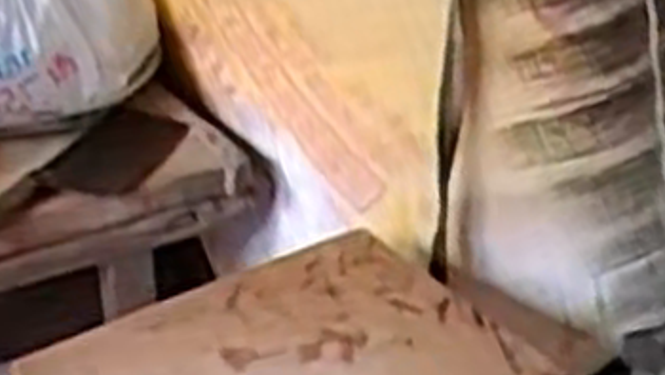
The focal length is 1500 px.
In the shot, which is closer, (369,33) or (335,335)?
(335,335)

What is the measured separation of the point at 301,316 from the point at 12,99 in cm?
40.6

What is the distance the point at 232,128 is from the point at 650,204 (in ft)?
1.455

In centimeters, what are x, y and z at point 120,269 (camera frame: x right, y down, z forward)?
(-22.1, 8.5, 156.3)

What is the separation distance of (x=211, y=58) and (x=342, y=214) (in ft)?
0.707

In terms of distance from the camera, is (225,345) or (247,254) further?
(247,254)

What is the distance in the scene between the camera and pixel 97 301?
1513mm

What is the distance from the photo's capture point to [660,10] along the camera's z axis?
146.2cm

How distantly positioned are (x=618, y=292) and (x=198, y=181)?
0.443m

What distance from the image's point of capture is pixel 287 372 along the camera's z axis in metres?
1.310

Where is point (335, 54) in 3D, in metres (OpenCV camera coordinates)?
(0.003, -0.139, 1.567)

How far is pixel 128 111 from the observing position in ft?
5.335

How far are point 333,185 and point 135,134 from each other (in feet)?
0.704

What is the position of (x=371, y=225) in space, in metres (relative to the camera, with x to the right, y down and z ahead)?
(0.040, 0.040, 1.582)

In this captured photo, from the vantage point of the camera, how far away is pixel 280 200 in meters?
1.571

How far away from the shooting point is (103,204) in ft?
4.809

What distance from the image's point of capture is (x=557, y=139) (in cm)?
146.3

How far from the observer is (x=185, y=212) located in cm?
153.0

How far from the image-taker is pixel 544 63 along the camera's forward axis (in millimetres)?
1435

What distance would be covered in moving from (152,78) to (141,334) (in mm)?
410
